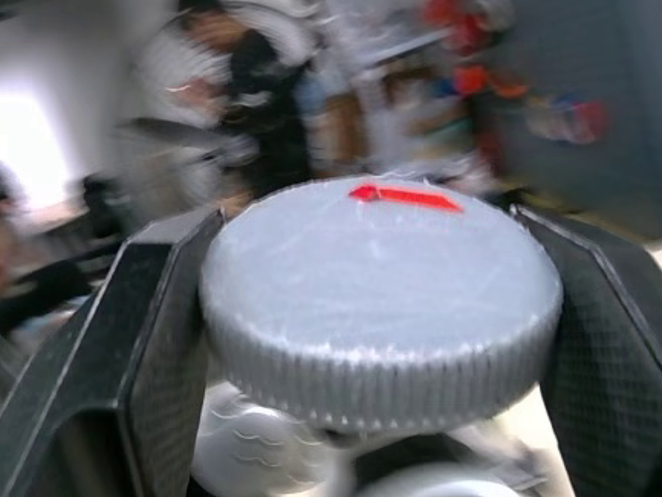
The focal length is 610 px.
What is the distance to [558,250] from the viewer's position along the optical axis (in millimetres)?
84

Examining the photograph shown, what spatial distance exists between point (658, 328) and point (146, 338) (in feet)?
0.176

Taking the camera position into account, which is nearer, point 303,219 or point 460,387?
point 460,387

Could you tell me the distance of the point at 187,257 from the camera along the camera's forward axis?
0.080 m

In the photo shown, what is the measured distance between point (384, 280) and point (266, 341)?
1.9 cm

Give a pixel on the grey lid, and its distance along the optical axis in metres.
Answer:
(378, 302), 0.077 metres

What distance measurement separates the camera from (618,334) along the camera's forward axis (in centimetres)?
6.7

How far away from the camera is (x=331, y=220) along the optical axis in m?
0.095

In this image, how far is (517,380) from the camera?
2.87 inches

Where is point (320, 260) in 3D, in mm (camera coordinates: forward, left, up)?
(85, 2, -2)

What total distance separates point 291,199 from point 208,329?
0.104 feet

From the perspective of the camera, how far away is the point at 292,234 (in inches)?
3.59

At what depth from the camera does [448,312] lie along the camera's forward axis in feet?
0.246

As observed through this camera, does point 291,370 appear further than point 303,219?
No

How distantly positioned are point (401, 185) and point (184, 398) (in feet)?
0.170

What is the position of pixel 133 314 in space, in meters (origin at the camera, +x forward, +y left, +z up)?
(0.066, 0.022, -0.007)

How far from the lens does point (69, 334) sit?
0.065 meters

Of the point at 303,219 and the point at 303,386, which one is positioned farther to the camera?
the point at 303,219
